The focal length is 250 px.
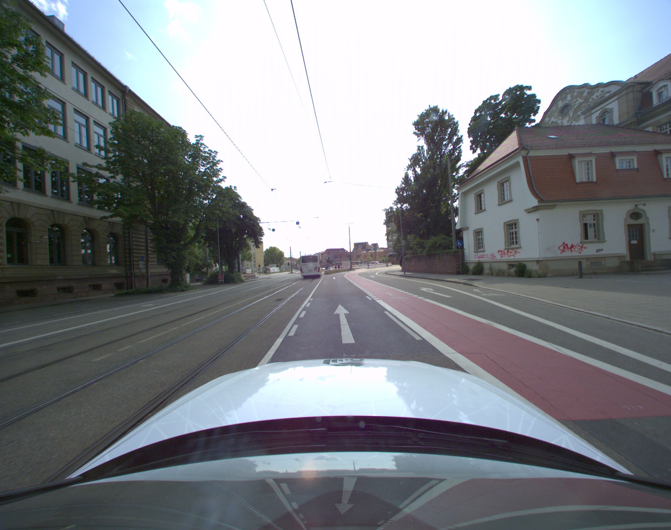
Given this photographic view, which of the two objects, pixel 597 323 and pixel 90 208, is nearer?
pixel 597 323

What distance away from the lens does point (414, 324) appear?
6.12 metres

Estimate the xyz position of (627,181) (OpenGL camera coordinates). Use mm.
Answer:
(17586, 4993, -15393)

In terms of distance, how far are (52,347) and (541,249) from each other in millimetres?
21047

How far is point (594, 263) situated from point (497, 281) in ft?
19.2

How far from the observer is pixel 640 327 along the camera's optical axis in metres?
5.32

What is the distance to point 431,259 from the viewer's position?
29.5m

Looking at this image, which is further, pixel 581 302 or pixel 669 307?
pixel 581 302

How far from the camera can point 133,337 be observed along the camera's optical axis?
246 inches

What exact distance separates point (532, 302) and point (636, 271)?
430 inches

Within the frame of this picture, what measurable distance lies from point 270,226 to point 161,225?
9238mm

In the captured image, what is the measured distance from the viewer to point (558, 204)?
15104 millimetres

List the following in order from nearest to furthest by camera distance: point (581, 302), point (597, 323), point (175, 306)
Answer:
point (597, 323) < point (581, 302) < point (175, 306)

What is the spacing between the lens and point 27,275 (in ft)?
51.8

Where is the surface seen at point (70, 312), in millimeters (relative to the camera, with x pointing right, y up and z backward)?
(-13348, -2407, -12436)

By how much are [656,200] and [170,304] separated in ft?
94.3

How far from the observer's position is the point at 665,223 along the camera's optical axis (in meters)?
15.3

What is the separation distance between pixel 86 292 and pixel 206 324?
64.8 ft

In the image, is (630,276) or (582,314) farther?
(630,276)

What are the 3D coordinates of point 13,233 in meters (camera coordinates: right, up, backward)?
(-20.39, 1.87, -15.68)

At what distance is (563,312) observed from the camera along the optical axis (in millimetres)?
6885

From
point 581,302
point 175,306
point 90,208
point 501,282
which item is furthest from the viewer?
point 90,208

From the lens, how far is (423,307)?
8293 mm
